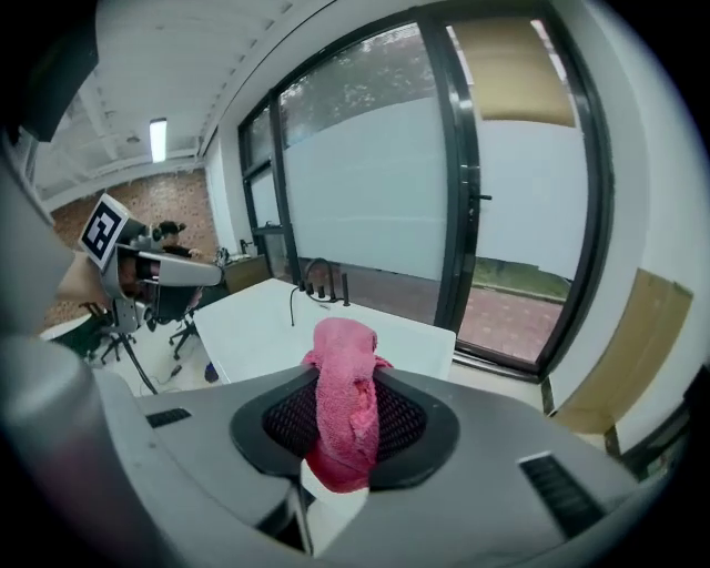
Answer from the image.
1. What's the depth to the spot at x=483, y=367?
Depth: 95.7 centimetres.
2. Need to know if the spot at x=483, y=257 is further from the camera than the cloth at pixel x=342, y=401.
yes
3. What distance is the spot at x=271, y=152 from the camera at?
It's roughly 133.4 centimetres from the lens.
4. What's the camera's distance to the spot at x=449, y=285?
99.1 centimetres.
5. I need to know if the spot at x=255, y=297 is closer than 61 centimetres to the camera.
no
